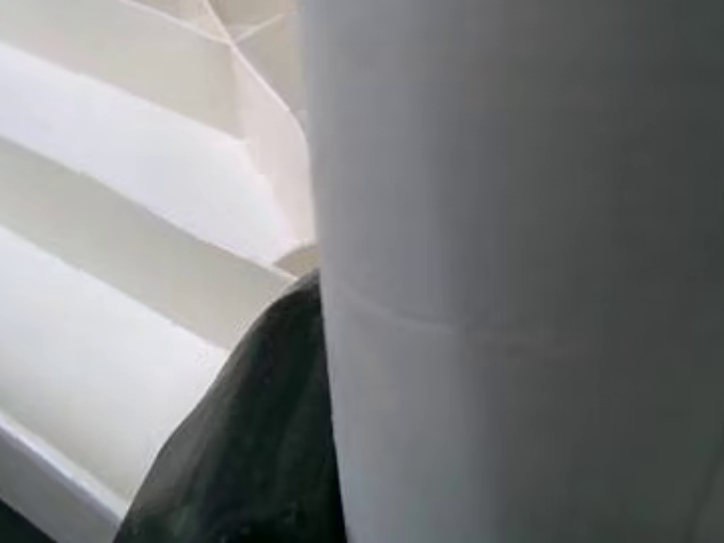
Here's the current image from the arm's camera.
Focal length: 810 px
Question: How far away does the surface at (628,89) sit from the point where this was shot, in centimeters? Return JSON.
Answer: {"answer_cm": 4.5}

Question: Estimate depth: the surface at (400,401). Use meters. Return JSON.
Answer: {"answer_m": 0.055}

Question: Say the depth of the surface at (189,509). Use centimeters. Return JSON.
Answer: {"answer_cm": 5.8}

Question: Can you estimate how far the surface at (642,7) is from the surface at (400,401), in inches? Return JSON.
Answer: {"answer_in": 1.2}

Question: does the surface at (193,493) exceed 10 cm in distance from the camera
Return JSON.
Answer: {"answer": false}

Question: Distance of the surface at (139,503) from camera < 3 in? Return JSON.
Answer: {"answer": true}

